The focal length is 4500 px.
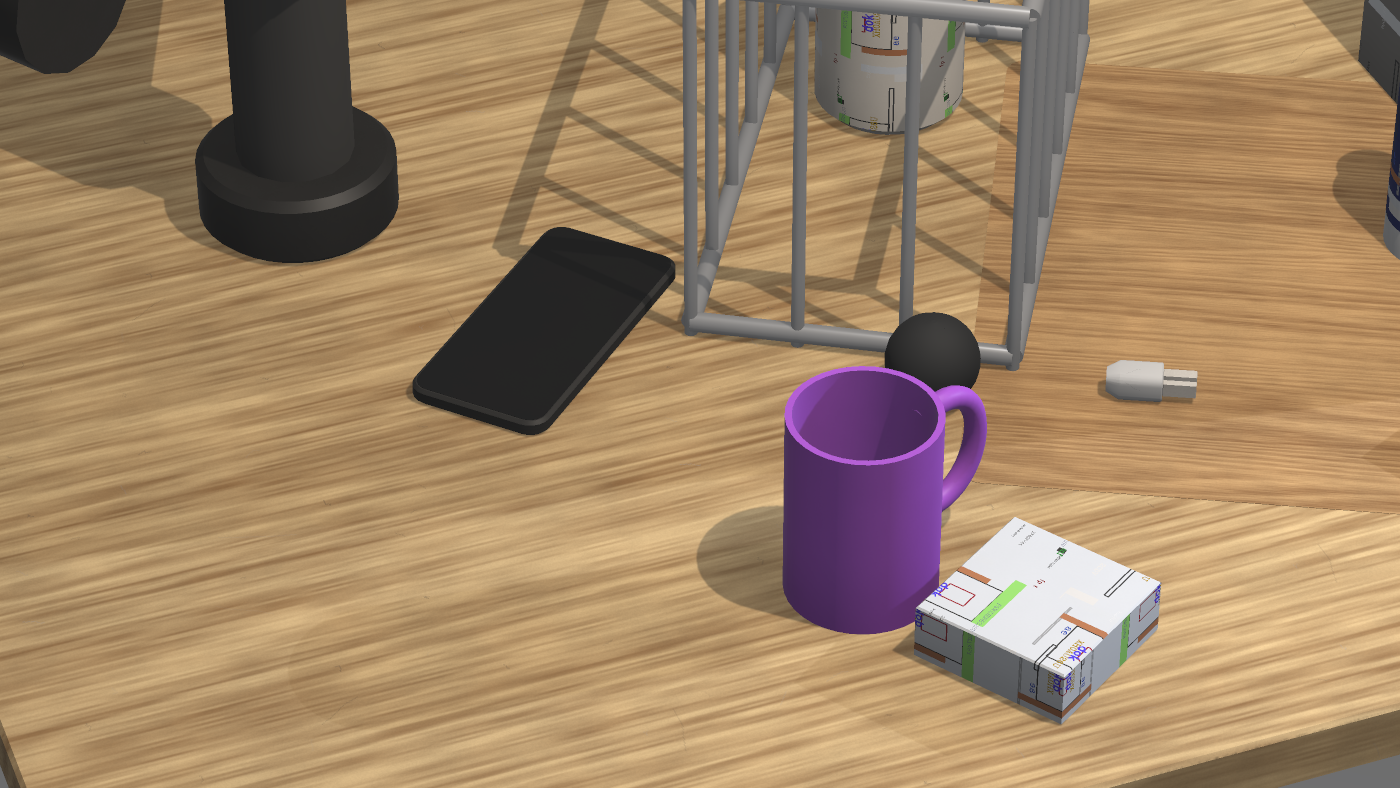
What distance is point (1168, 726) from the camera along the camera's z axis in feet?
6.04

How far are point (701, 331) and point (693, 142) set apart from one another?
10.3 cm

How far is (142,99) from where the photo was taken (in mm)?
2206

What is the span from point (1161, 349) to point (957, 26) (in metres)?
0.21

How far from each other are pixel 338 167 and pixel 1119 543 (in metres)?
0.42

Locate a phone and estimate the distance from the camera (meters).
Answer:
[544,330], 2.042 meters

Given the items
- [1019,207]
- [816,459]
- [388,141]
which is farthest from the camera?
[388,141]

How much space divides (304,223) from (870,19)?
0.940 ft

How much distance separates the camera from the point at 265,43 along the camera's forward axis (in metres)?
2.04

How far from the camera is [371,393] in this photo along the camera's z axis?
79.48 inches

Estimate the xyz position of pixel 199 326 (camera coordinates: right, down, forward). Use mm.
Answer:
(-229, -31, 2059)

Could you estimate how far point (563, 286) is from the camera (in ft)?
6.79

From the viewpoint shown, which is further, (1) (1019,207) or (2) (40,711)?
(1) (1019,207)

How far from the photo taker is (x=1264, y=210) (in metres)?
2.13

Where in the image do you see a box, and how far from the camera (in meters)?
(1037, 619), 1.853 meters

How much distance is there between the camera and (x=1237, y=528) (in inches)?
76.46

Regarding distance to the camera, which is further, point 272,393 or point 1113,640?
point 272,393

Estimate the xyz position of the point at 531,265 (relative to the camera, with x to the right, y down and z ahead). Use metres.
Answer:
(-0.078, -0.059, 2.082)

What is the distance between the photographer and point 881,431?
1900 millimetres
